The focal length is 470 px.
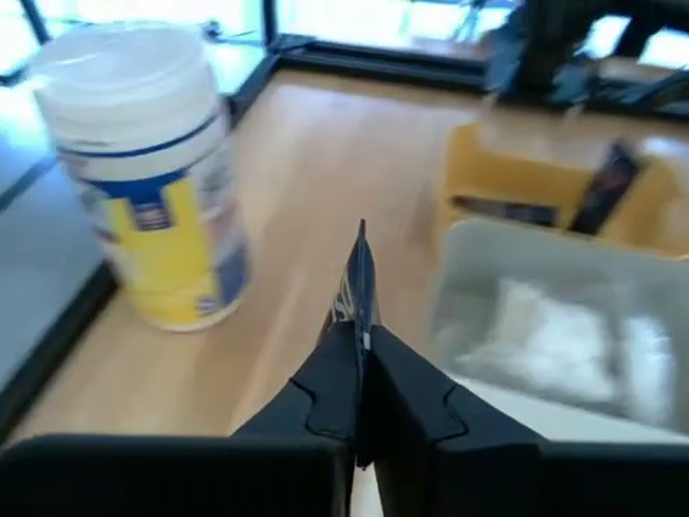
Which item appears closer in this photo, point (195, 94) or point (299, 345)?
point (195, 94)

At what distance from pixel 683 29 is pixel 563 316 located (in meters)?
0.683

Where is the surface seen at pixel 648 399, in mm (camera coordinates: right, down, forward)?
(183, 86, 291)

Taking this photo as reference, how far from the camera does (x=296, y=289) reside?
41.5 cm

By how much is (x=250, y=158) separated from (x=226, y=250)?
22.9cm

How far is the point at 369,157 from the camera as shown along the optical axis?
553 millimetres

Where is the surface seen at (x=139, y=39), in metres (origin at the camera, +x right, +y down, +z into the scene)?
(-0.121, -0.130, 0.267)

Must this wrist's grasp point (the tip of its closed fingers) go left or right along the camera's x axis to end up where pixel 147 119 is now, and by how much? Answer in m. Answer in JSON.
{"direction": "left", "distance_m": 0.106}

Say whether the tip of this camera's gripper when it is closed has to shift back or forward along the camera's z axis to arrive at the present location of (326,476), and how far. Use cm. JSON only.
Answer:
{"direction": "back", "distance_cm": 7.5}

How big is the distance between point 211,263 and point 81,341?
139 millimetres

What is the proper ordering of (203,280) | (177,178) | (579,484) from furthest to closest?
1. (203,280)
2. (177,178)
3. (579,484)

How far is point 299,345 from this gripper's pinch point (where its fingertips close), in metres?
0.274

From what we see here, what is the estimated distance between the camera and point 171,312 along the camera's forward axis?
1.154ft

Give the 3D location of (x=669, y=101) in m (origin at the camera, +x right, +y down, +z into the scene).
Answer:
(0.404, -0.196, 0.606)

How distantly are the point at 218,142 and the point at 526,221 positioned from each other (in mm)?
302

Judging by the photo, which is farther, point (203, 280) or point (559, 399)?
point (203, 280)

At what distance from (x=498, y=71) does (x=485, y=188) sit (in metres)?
0.239

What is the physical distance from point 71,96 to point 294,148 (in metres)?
0.343

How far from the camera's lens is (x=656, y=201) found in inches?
17.16

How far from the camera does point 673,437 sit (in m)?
0.258

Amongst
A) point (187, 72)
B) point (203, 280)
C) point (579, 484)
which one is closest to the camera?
point (579, 484)

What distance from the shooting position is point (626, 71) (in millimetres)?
702

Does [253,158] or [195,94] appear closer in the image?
[195,94]

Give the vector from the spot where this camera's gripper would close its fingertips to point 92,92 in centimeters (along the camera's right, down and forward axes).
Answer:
(-13.1, -10.5, 11.8)

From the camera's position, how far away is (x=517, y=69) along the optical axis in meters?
0.627

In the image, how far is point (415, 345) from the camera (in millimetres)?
382

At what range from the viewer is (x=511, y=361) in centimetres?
32.1
